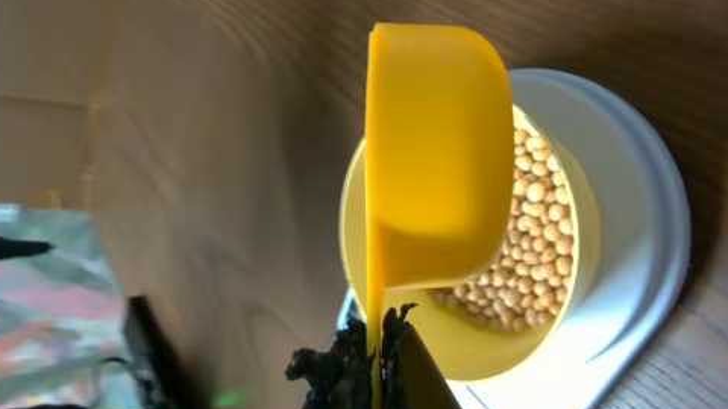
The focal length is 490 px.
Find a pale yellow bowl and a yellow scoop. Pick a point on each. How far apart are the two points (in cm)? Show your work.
Pale yellow bowl: at (476, 353), depth ≈ 20.4 cm
Yellow scoop: at (439, 94), depth ≈ 10.0 cm
Difference across the image ≈ 9.3 cm
Depth difference = 20.4 - 10.0 = 10.4 cm
Straight-line distance = sqrt(difference across the image^2 + depth difference^2) = sqrt(9.3^2 + 10.4^2) = 14.0 cm
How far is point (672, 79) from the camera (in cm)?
21.0
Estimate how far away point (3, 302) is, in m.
0.960
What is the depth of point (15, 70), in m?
0.768
